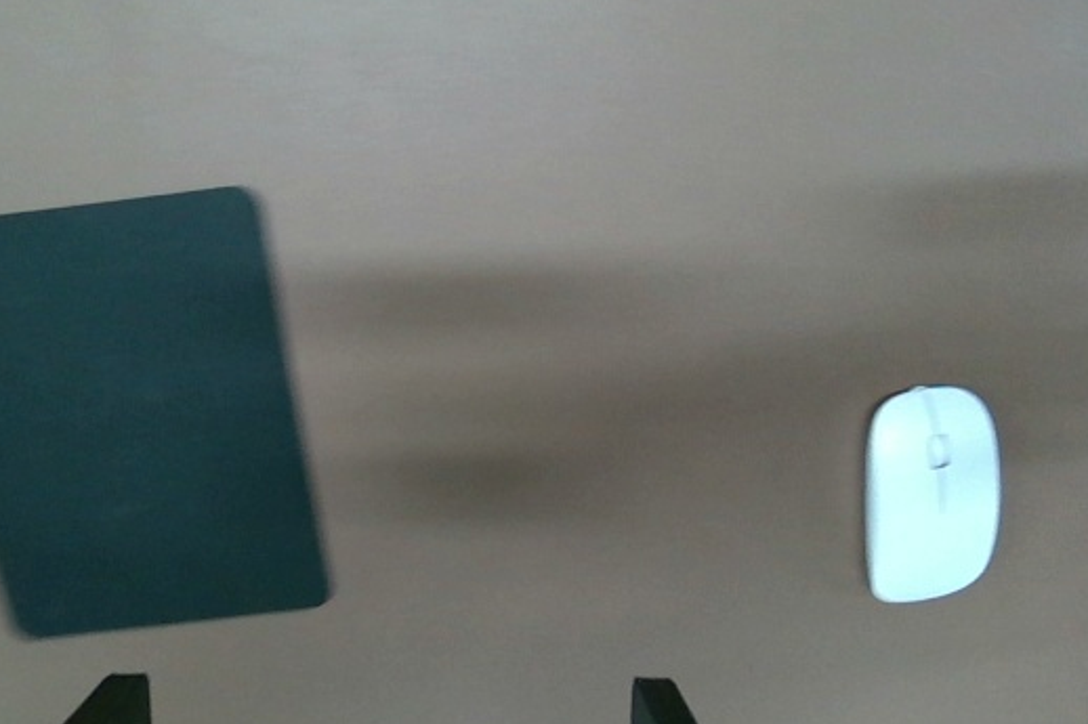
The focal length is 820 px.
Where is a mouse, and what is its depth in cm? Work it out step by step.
Location: (933, 462)
Endpoints: (866, 494), (1000, 494)
Apparent span = 1000 - 866 = 134 px
Physical span ~ 6.5 cm
Distance = focal length * physical span / apparent span = 820 * 6.5 / 134 = 39.8 cm
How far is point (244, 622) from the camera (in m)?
0.412
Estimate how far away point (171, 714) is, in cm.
42.7
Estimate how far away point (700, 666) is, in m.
0.426
